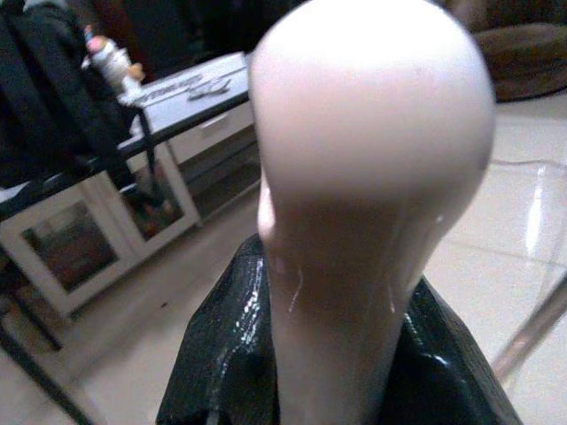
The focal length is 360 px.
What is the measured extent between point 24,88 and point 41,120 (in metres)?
0.051

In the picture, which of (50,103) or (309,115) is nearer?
(309,115)

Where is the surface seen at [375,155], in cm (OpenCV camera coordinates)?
(1.3, -0.9, 5.3)

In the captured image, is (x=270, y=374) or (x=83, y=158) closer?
(x=270, y=374)

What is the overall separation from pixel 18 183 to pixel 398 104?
0.766m

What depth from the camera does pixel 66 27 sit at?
62.0 centimetres

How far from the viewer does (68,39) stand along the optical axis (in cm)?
61.9

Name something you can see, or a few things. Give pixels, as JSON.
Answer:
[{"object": "white cabinet", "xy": [80, 239]}]

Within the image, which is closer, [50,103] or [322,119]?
[322,119]

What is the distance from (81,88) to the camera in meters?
0.617

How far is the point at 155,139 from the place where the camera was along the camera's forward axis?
0.765m

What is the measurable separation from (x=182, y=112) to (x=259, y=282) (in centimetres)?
86.7

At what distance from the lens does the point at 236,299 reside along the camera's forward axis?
62 mm

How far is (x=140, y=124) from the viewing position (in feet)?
2.444

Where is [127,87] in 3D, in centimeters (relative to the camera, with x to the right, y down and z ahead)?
(-37.1, -29.8, 85.1)

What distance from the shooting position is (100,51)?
74.5 cm

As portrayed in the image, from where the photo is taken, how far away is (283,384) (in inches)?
2.45
